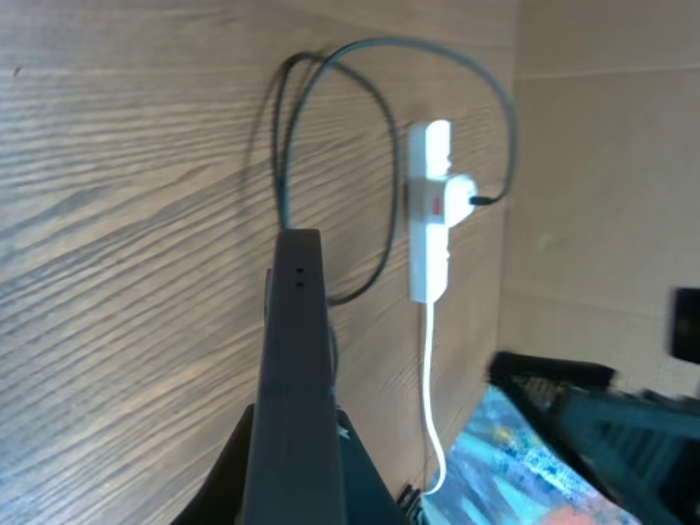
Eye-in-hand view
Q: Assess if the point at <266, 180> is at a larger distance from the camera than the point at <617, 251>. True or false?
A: false
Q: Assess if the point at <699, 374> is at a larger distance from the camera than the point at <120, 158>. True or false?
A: true
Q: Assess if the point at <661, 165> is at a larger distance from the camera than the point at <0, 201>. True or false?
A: true
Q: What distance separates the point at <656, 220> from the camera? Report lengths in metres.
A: approximately 0.779 m
